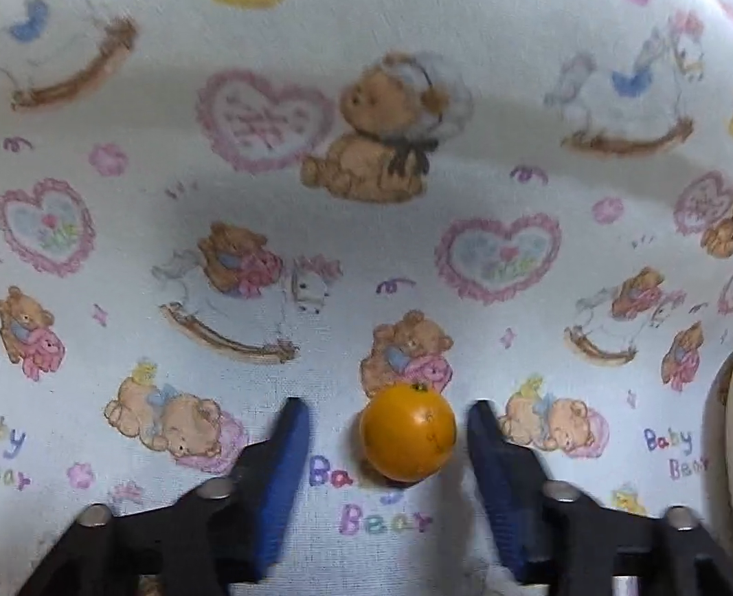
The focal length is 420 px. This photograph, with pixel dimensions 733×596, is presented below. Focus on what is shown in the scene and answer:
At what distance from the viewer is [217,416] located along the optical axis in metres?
0.12

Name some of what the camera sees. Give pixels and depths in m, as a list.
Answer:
- small orange (407, 433): 0.109 m
- printed cloth (318, 48): 0.071 m

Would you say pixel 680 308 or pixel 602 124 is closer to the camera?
pixel 602 124

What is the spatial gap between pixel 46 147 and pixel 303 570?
131mm

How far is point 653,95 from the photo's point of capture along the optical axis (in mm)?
77

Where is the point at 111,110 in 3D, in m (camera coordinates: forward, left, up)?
(0.074, 0.056, 0.041)

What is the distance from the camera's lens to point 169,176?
8.9 centimetres

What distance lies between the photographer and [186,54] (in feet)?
0.22

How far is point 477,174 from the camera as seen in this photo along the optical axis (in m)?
0.09

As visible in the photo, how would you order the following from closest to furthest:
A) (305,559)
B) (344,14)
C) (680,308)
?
1. (344,14)
2. (305,559)
3. (680,308)

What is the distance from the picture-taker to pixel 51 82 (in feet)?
0.21

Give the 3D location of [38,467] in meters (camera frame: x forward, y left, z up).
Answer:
(0.100, 0.109, -0.056)

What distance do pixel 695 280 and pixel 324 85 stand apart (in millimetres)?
147

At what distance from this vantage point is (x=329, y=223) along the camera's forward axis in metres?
0.10

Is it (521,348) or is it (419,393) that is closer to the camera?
(419,393)

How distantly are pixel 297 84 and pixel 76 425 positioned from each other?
123 mm

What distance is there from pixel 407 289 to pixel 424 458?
48 millimetres

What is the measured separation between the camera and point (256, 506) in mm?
70
